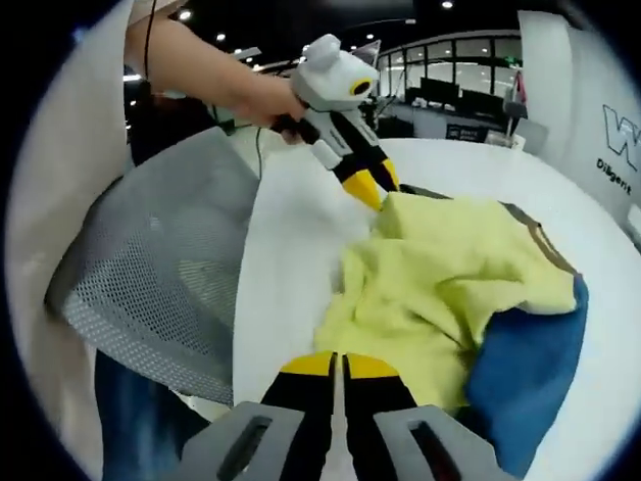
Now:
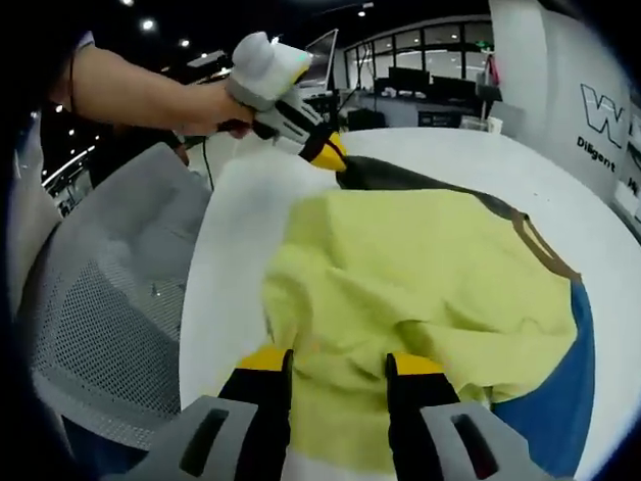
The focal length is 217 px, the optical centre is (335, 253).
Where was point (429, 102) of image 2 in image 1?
[457, 115]
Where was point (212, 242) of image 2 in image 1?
[270, 221]
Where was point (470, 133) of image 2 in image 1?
[496, 149]
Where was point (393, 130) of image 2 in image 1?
[426, 141]
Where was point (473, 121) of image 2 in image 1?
[498, 136]
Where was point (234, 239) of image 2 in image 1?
[292, 220]
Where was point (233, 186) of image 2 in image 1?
[282, 177]
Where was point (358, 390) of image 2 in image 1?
[411, 336]
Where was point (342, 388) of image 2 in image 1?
[398, 334]
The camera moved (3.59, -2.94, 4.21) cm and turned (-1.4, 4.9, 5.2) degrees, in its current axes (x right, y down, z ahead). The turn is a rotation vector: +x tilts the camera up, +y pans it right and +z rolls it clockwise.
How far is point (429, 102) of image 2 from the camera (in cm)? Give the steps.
In image 1: (457, 115)
Lens distortion: too large to triangulate
Depth by eye ≈ 171.1 cm
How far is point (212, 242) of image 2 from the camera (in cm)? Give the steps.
In image 1: (270, 221)
Lens distortion: too large to triangulate
Depth by eye ≈ 25.2 cm
